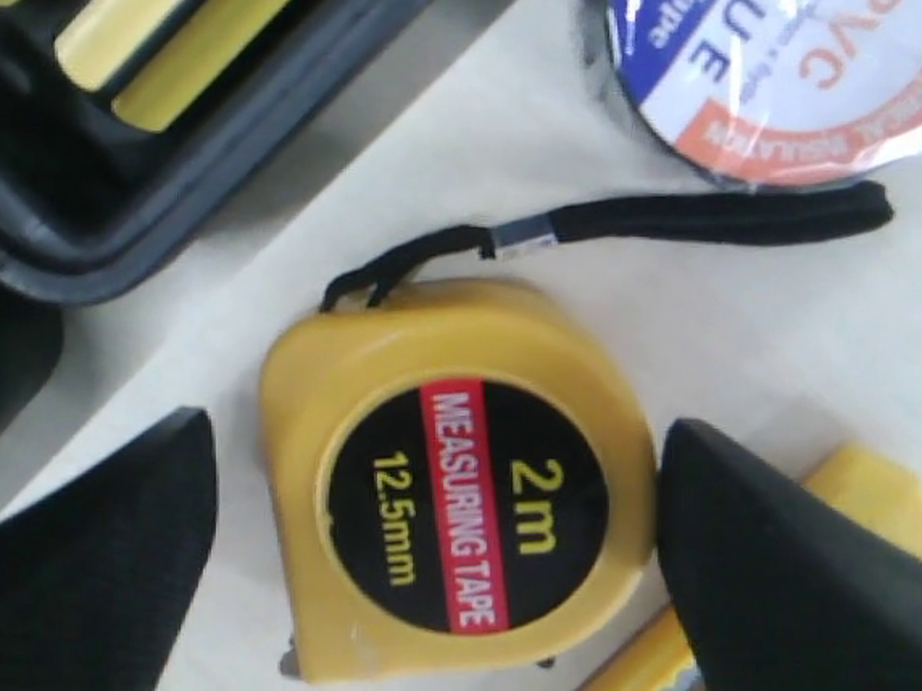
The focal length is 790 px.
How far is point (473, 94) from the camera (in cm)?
12.0
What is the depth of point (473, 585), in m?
0.117
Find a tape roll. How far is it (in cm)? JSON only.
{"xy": [771, 47], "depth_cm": 10.2}
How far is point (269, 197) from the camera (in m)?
0.127
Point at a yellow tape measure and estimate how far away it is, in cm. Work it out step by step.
Position in the image: (458, 484)
Edge pixels: (275, 502), (652, 450)
Apparent size = √((652 - 275)² + (502 - 450)²) = 381 px
True size ≈ 5.5 cm
Depth = focal length × true size / apparent size = 790 × 5.5 / 381 = 11.4 cm
